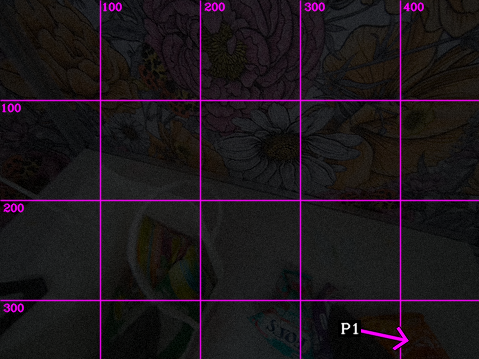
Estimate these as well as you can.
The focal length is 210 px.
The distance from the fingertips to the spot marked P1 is 416 mm.
